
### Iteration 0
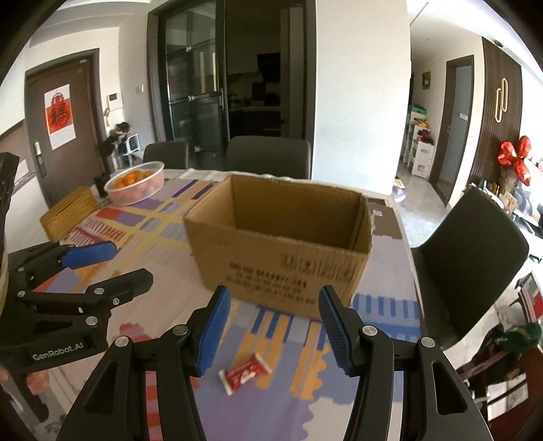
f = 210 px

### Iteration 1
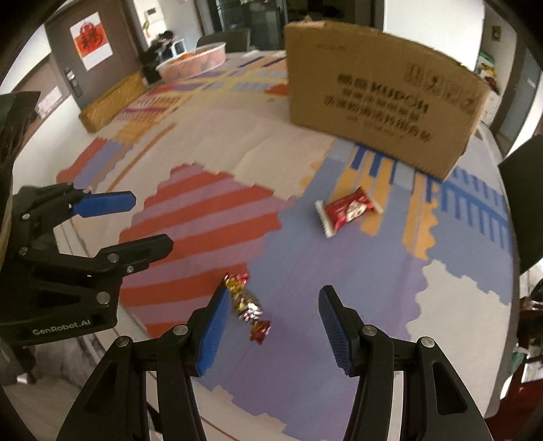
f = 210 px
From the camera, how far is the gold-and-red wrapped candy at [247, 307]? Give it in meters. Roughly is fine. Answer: 0.15
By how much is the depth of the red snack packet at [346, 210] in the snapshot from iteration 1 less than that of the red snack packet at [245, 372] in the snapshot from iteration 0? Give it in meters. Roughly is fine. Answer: 0.04
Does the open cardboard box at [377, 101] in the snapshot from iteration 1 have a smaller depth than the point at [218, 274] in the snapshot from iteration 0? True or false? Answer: True.
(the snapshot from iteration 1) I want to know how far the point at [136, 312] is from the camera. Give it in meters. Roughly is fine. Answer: 0.17
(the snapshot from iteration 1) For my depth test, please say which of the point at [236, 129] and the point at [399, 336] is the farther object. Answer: point at [236, 129]
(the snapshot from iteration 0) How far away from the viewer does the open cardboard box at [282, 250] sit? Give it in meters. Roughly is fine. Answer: 0.22
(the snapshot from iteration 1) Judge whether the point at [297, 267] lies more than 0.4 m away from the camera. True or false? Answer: False.
